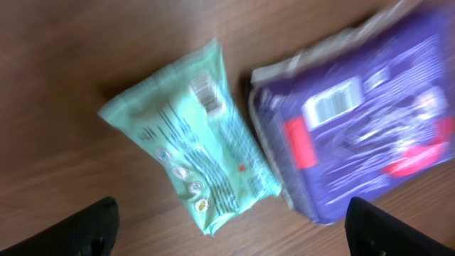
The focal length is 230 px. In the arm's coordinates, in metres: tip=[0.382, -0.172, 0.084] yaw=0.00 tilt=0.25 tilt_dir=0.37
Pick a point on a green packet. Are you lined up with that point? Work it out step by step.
Green packet: at (175, 114)
Spot straight below the gripper: (204, 143)
Offset right in the picture ≈ -0.017 m
Offset up in the picture ≈ 0.022 m
Picture right, in the arm's axes = (cos(yaw), sin(yaw)) = (cos(0.00), sin(0.00)) = (1.000, 0.000)
Picture up, in the arm's axes = (-sin(yaw), cos(yaw)) = (0.000, 1.000)
Move = offset right * picture right + offset up * picture up = -0.017 * (1.000, 0.000) + 0.022 * (0.000, 1.000) = (-0.017, 0.022) m
New position = tip + move = (0.382, -0.172) + (-0.017, 0.022) = (0.365, -0.150) m
Distance to move = sqrt((-0.017)^2 + 0.022^2) = 0.028 m
Lined up (within 0.02 m)? 0.028 >= 0.02, so no
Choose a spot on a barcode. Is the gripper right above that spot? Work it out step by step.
Barcode: at (337, 100)
Spot straight below the gripper: (204, 143)
Offset right in the picture ≈ 0.075 m
Offset up in the picture ≈ 0.034 m
Picture right, in the arm's axes = (cos(yaw), sin(yaw)) = (cos(0.00), sin(0.00)) = (1.000, 0.000)
Picture up, in the arm's axes = (-sin(yaw), cos(yaw)) = (0.000, 1.000)
Move = offset right * picture right + offset up * picture up = 0.075 * (1.000, 0.000) + 0.034 * (0.000, 1.000) = (0.075, 0.034) m
New position = tip + move = (0.382, -0.172) + (0.075, 0.034) = (0.457, -0.138) m
Distance to move = sqrt(0.075^2 + 0.034^2) = 0.082 m
Lined up (within 0.02 m)? 0.082 >= 0.02, so no
